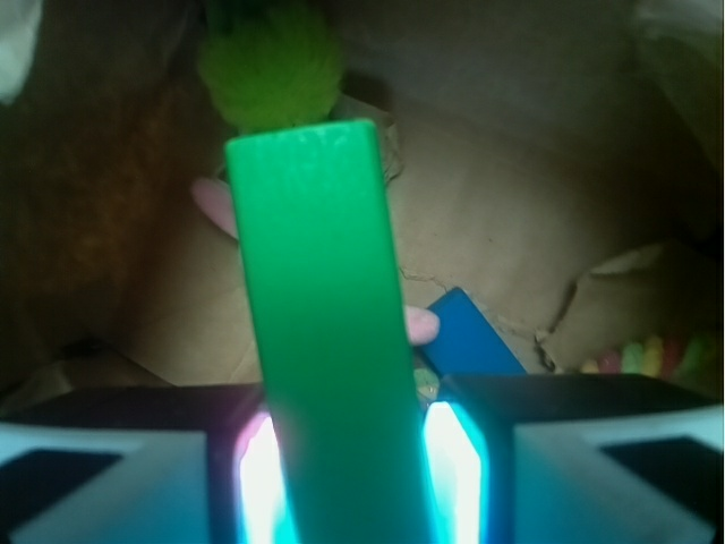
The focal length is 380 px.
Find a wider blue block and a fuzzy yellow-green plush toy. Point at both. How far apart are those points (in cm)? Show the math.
Wider blue block: at (469, 336), depth ≈ 16.5 cm
Fuzzy yellow-green plush toy: at (272, 64), depth ≈ 12.1 cm
Gap in the image plane ≈ 12.5 cm
Depth gap = 16.5 − 12.1 = 4.4 cm
Straight-line distance = √(gap in the image plane² + depth gap²) = √(12.5² + 4.4²) = 13.3 cm
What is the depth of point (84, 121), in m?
0.139
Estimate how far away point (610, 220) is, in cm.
17.2
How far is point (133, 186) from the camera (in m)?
0.175
